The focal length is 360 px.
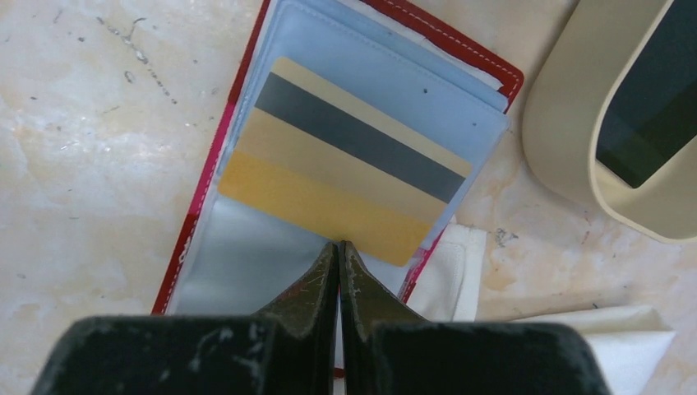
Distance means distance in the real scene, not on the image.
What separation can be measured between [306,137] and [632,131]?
15.2cm

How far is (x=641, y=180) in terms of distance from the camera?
0.178 m

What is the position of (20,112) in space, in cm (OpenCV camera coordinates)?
(-10.6, -2.8, 11.4)

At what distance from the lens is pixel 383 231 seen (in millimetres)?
145

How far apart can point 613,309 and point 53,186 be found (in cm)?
27.3

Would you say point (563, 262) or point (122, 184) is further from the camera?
point (563, 262)

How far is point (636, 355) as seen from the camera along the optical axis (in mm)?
189

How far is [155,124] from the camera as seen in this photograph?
124mm

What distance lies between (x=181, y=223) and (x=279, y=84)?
0.220 feet

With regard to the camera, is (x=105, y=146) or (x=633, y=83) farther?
(x=633, y=83)

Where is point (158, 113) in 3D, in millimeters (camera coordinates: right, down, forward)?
(-67, -30, 123)

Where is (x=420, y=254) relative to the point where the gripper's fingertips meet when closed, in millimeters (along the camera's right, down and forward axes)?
(35, 3, 5)

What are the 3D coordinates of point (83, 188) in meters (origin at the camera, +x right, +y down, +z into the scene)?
(-0.095, -0.004, 0.126)

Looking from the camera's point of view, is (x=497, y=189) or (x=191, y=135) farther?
(x=497, y=189)

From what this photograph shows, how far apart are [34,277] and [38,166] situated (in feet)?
0.145

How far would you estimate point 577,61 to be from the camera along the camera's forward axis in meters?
0.129

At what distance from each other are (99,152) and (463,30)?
0.143 metres

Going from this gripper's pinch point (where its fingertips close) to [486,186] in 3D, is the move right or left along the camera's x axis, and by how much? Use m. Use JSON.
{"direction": "right", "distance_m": 0.069}

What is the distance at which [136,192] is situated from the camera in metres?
0.131

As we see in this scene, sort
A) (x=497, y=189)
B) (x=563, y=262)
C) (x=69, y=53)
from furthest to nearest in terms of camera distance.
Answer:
(x=563, y=262) → (x=497, y=189) → (x=69, y=53)

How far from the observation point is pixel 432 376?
0.100 ft

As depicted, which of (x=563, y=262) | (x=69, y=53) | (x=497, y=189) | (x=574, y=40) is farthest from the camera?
(x=563, y=262)

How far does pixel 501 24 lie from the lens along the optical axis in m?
0.141

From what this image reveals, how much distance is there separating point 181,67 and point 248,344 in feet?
0.381

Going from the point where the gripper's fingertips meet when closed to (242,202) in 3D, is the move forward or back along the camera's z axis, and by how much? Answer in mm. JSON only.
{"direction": "back", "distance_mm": 18}

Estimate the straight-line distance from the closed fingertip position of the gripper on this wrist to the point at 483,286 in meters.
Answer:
0.089

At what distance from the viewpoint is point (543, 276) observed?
19.7cm
